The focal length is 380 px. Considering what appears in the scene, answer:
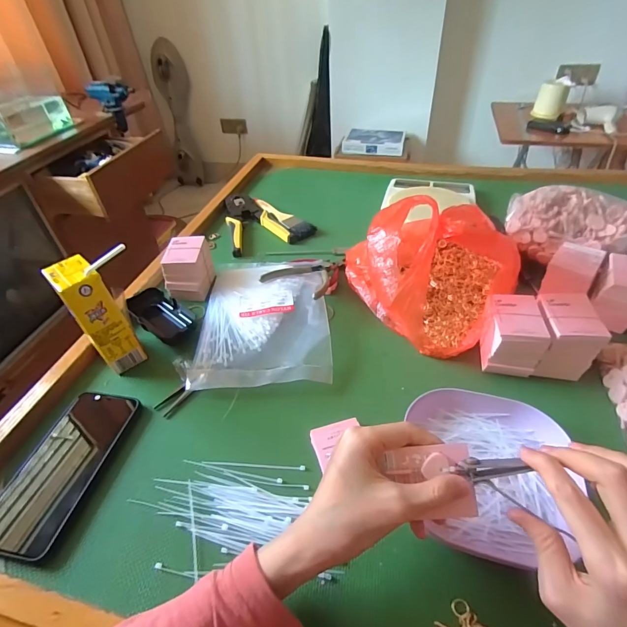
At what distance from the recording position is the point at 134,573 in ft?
0.988

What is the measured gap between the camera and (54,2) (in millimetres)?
1497

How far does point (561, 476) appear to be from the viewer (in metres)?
0.223

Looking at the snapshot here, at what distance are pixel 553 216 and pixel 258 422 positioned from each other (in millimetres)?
464

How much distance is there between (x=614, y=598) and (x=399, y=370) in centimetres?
26.9

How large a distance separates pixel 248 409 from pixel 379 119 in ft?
5.805

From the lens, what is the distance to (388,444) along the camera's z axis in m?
0.259

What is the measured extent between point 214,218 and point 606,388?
0.624 meters

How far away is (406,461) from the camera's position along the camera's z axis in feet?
0.866

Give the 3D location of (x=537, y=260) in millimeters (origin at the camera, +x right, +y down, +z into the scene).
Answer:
(308, -74, 522)

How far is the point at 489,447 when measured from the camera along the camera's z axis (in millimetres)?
353

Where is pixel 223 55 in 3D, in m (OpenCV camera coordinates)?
(-0.465, -1.337, 1.963)

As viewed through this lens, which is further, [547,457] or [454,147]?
[454,147]

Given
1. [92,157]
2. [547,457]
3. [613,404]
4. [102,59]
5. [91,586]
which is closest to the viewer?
[547,457]

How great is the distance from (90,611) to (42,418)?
0.703ft

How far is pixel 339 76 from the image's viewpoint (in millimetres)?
1723

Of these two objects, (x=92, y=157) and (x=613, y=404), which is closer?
(x=613, y=404)

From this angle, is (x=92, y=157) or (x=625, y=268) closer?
(x=625, y=268)

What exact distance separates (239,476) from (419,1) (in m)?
1.827

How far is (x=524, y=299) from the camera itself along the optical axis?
0.412m

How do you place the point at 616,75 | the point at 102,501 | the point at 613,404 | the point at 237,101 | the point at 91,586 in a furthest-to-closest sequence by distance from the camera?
the point at 237,101 → the point at 616,75 → the point at 613,404 → the point at 102,501 → the point at 91,586

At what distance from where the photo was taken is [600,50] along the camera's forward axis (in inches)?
62.15

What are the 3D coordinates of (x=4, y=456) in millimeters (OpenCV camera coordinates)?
(-301, 140, 369)
